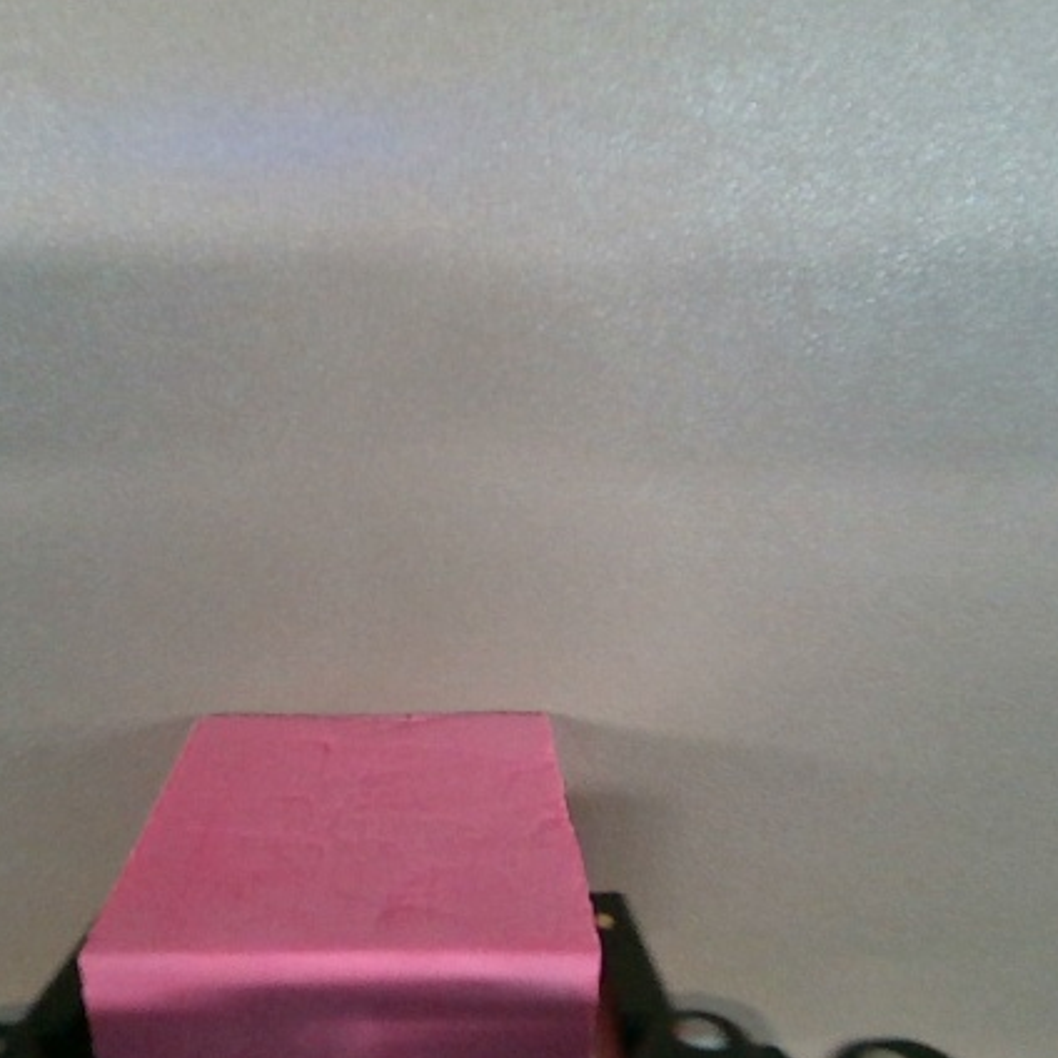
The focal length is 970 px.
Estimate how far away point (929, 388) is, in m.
0.143
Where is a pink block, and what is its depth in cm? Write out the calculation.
Position in the image: (340, 959)
Edges: (88, 941), (595, 941)
Span in the image = 595 - 88 = 507 px
Real span ≈ 5.8 cm
Distance = focal length × real span / span in the image = 970 × 5.8 / 507 = 11.1 cm
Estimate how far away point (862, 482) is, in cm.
14.8
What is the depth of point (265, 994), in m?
0.109
